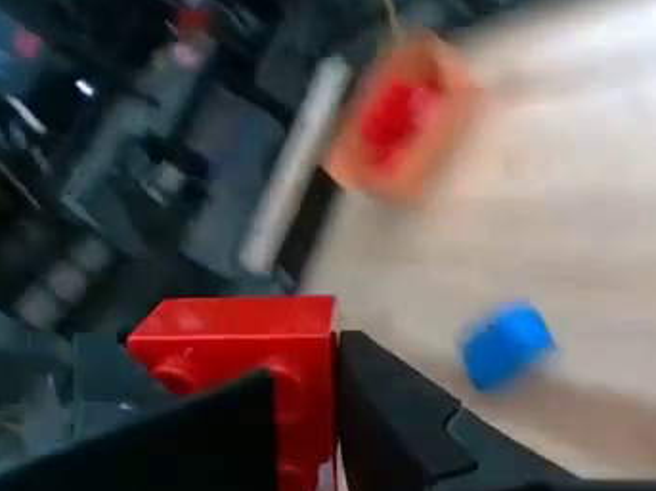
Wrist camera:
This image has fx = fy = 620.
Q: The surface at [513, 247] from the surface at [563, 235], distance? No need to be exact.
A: Somewhere around 4 cm.
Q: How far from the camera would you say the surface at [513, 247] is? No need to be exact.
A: Maybe 47 cm.
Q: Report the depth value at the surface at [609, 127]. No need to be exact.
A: 45 cm.
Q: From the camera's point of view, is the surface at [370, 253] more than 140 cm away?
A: No
